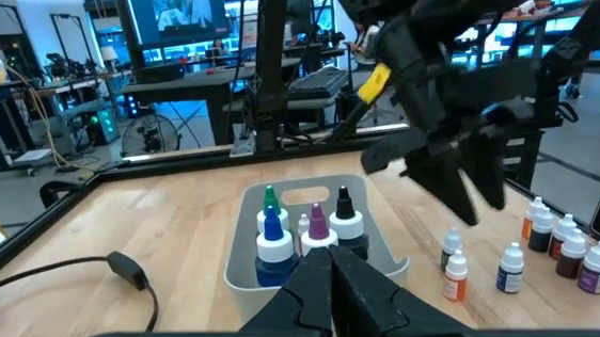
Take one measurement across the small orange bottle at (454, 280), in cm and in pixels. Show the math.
True size ≈ 4.8 cm
Opposite edges: (453, 300), (458, 250)
Apparent size = √((458 − 453)² + (300 − 250)²) = 50 px
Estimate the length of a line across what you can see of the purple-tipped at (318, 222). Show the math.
True size ≈ 2.6 cm
Opposite edges: (318, 205), (318, 239)
Apparent size = 239 − 205 = 34 px
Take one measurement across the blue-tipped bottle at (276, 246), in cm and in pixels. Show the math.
True size ≈ 2.8 cm
Opposite edges: (257, 246), (294, 246)
Apparent size = 294 − 257 = 37 px
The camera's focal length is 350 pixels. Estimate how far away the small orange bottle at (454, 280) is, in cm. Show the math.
Depth = focal length × true size ÷ apparent size = 350 × 4.8 ÷ 50 = 33.6 cm
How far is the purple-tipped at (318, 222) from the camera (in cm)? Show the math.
Depth = focal length × true size ÷ apparent size = 350 × 2.6 ÷ 34 = 26.8 cm
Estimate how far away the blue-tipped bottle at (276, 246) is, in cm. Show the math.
Depth = focal length × true size ÷ apparent size = 350 × 2.8 ÷ 37 = 26.5 cm
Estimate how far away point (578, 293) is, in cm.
31.4
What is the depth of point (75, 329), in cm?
34.1
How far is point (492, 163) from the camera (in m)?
0.325
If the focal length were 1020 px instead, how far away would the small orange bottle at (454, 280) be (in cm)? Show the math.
Depth = focal length × true size ÷ apparent size = 1020 × 4.8 ÷ 50 = 97.9 cm
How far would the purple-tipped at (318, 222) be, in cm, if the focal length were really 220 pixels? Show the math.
Depth = focal length × true size ÷ apparent size = 220 × 2.6 ÷ 34 = 16.8 cm
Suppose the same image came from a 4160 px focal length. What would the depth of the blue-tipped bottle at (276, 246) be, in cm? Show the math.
Depth = focal length × true size ÷ apparent size = 4160 × 2.8 ÷ 37 = 314.8 cm
